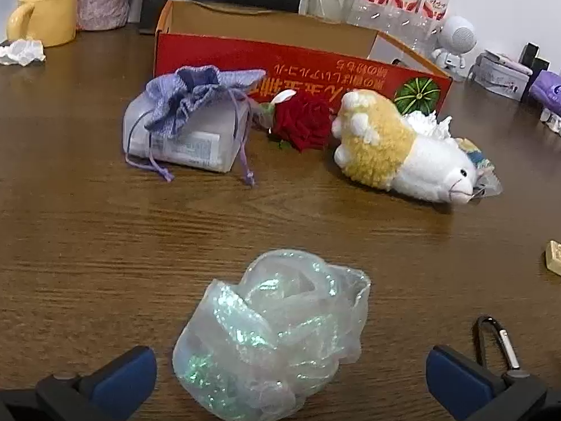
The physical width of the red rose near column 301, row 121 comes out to 5.2 centimetres.
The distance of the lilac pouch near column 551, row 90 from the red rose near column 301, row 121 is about 64.3 centimetres.
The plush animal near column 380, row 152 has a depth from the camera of 31.2 centimetres.
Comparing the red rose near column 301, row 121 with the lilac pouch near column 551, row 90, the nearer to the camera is the red rose.
